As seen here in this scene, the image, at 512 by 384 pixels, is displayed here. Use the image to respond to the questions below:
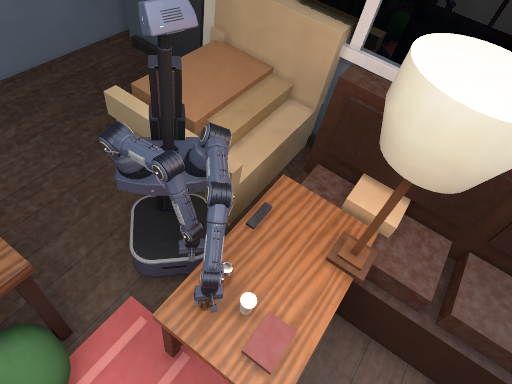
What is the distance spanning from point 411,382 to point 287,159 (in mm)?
1707

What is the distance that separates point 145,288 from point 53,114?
174.7 centimetres

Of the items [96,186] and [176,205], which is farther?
[96,186]

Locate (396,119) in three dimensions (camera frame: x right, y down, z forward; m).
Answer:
(0.410, -0.211, 1.029)

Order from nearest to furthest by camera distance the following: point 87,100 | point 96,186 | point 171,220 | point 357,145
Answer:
1. point 357,145
2. point 171,220
3. point 96,186
4. point 87,100

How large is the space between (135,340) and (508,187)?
2000 millimetres

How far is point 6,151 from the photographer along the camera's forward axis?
2.569 meters

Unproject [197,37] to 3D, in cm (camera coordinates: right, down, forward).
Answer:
(-50.5, -133.4, 304.6)

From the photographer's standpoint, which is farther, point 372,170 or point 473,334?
point 372,170

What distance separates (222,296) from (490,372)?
53.76 inches

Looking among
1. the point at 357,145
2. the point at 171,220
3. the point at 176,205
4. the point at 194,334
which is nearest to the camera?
the point at 176,205

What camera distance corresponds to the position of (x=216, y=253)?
4.197 ft

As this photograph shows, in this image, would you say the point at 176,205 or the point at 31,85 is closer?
the point at 176,205

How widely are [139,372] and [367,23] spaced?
2.436 metres

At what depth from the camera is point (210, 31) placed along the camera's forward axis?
9.269 feet

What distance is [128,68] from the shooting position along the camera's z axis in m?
3.423

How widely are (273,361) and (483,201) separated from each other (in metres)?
1.270

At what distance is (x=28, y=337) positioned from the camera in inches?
59.08

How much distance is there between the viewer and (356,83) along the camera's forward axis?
178.2cm

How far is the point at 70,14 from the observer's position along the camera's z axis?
3234 mm

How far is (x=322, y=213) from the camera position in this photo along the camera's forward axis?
75.91 inches

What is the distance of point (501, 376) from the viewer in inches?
66.51

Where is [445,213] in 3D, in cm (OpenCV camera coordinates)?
(102.1, 11.6, 190.1)
